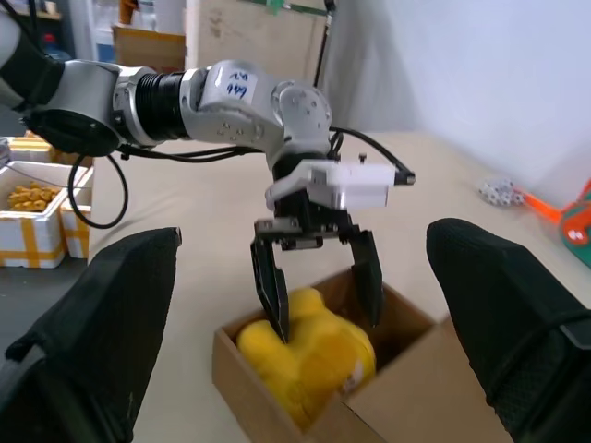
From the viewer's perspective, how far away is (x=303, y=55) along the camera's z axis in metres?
1.064

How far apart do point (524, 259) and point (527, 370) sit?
0.80 inches

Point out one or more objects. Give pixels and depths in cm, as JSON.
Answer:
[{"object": "open box", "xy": [242, 382], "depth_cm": 23.1}]

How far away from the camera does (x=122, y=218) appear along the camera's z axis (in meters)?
0.433

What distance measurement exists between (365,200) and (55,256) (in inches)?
50.90

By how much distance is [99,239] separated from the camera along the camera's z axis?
399mm

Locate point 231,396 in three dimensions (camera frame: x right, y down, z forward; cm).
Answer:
(-4.1, 12.3, 24.9)

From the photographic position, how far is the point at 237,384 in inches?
9.33

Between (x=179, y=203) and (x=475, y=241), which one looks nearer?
(x=475, y=241)

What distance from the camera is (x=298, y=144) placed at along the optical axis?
287 millimetres

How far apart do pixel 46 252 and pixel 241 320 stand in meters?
1.198

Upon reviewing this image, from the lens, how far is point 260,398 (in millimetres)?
215

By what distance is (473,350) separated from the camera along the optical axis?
7.9cm

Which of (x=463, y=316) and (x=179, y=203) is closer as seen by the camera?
(x=463, y=316)

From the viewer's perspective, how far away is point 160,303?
87 mm

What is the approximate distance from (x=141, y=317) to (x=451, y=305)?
0.073 m

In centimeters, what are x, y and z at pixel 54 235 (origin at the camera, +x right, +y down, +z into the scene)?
(-77.3, 5.3, 118.0)
